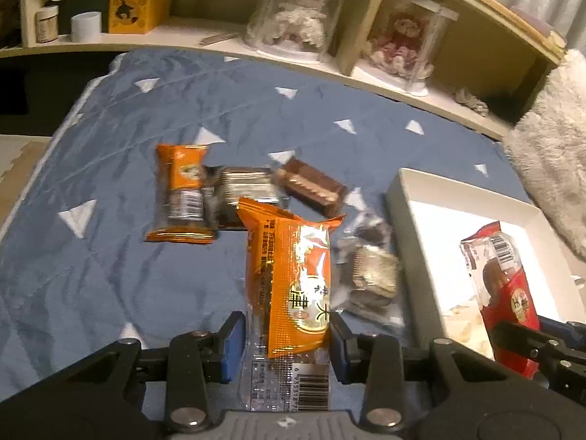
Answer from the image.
Figure out whether the blue quilt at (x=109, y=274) or the brown bar is nearer the camera.
The blue quilt.
how big is the brown bar lengthwise
Give it in inches.
3.7 inches.
Distance from the brown bar at (x=309, y=187) to the blue quilt? Give it in inches.
Around 9.3 inches, point to point.
